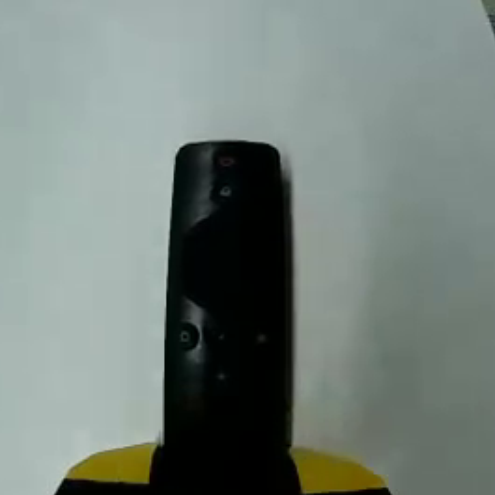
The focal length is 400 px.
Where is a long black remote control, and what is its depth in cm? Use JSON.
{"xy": [223, 454], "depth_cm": 9.9}
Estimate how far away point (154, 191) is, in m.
0.146
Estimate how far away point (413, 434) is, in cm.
11.9
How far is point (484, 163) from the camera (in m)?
0.142
